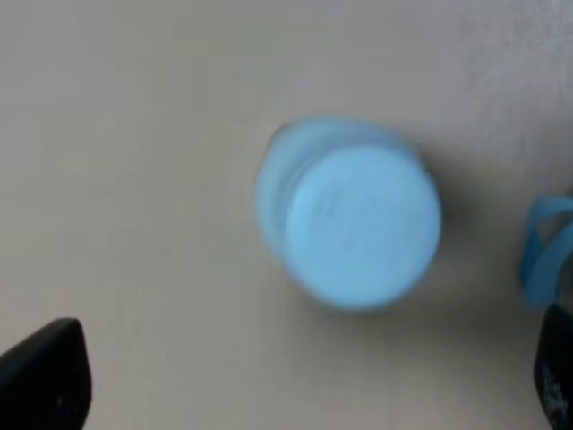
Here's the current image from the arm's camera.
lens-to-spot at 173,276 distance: 9.9 in
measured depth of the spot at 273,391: 10.1 in
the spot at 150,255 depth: 9.9 in
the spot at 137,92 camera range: 9.7 in
